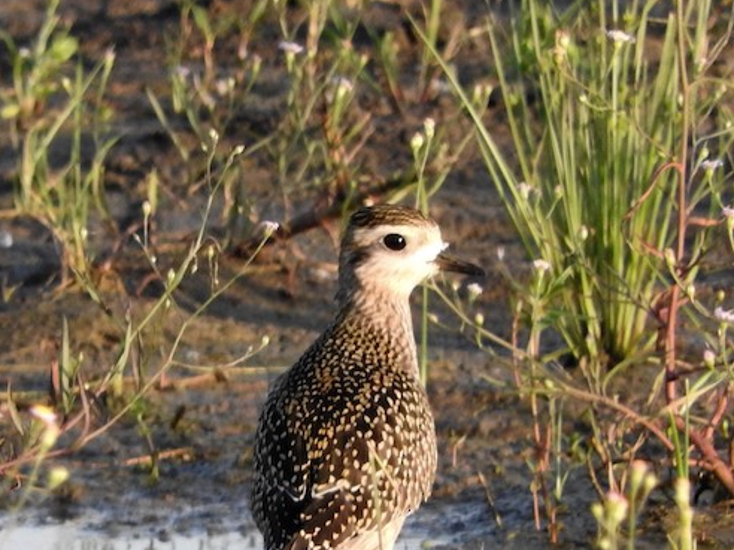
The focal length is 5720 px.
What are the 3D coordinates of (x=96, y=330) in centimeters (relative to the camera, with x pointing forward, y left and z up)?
(1989, 94, -19)

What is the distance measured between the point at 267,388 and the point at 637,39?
3.49m

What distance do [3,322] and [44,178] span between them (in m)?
0.94

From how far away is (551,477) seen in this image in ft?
57.2

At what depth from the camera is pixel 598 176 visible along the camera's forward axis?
711 inches

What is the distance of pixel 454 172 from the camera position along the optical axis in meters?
23.0

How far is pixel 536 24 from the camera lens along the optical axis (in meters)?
19.0

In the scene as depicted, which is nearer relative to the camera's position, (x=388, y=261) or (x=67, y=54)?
(x=388, y=261)

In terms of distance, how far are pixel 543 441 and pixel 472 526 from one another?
715 mm

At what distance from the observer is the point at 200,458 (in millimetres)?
18437

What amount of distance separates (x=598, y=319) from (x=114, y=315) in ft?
6.62

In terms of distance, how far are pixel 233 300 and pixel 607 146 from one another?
2965 millimetres

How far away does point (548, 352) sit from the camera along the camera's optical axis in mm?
19283

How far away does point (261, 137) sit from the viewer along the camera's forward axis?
75.9 feet

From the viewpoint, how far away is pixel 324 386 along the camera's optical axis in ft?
48.6

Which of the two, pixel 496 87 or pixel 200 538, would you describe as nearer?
pixel 200 538

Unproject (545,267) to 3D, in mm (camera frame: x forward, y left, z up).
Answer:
(16208, -504, 21)

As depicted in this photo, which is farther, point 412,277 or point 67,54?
point 67,54

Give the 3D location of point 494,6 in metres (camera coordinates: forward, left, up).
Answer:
(25.25, -0.56, 1.18)

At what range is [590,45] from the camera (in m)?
18.3

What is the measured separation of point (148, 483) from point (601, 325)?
1584 mm
